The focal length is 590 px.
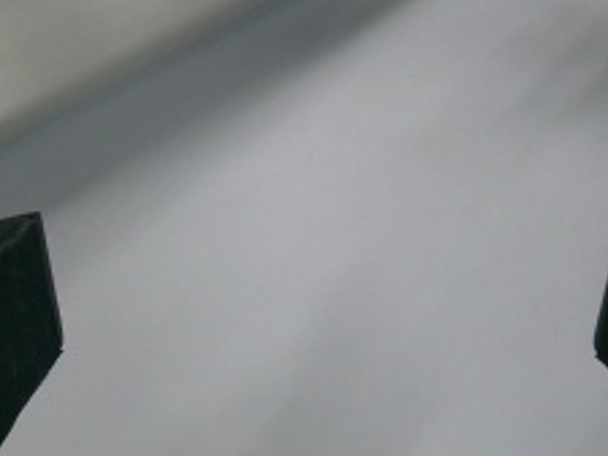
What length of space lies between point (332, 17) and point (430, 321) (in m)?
0.188

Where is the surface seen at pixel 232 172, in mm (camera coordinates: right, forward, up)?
(-29, 237, 22)

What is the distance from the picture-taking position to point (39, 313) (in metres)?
0.085

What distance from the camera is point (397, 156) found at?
9.99 inches

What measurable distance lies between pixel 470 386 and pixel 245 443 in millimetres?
73

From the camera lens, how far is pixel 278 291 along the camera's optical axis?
202 millimetres

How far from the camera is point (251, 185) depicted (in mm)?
233

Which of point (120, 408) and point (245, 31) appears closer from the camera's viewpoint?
point (120, 408)

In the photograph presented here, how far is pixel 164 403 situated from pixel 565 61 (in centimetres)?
26.7

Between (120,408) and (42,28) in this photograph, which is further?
(42,28)

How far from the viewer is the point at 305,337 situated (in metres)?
0.191

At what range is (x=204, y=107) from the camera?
26.1cm

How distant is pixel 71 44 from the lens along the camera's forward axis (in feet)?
0.853

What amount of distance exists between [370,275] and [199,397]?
74 millimetres

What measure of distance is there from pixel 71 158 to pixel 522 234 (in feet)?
0.590

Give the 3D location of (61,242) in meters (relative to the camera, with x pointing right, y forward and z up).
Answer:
(-0.086, 0.206, -0.005)

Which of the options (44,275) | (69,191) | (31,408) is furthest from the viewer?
(69,191)

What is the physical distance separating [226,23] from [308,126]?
0.074 meters

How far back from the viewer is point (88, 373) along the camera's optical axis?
0.176m

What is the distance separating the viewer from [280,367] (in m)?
0.183

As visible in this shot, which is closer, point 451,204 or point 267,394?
point 267,394

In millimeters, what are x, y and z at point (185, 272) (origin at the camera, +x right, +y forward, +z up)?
(-41, 203, -16)

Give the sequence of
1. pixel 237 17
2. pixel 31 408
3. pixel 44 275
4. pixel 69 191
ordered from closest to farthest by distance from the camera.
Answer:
1. pixel 44 275
2. pixel 31 408
3. pixel 69 191
4. pixel 237 17
